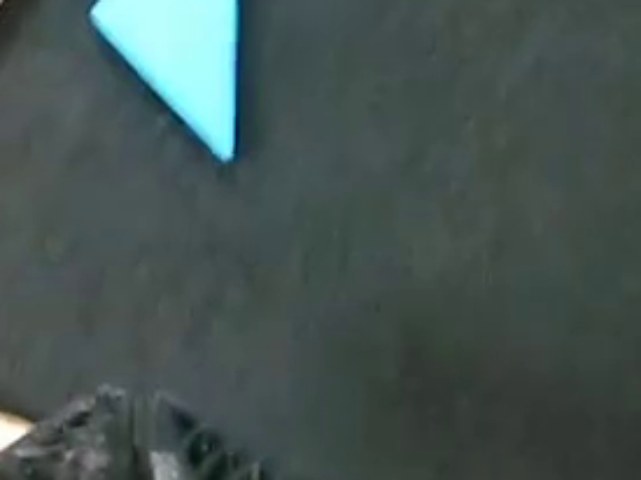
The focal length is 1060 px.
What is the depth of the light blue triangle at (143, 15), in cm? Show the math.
True span ≈ 2.6 cm
Edges: (89, 14), (241, 18)
Span in the image = √((241 − 89)² + (18 − 14)²) = 152 px
Depth = focal length × true span / span in the image = 1060 × 2.6 / 152 = 18.1 cm
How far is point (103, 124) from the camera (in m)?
0.187
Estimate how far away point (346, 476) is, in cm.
19.5
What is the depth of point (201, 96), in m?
0.181
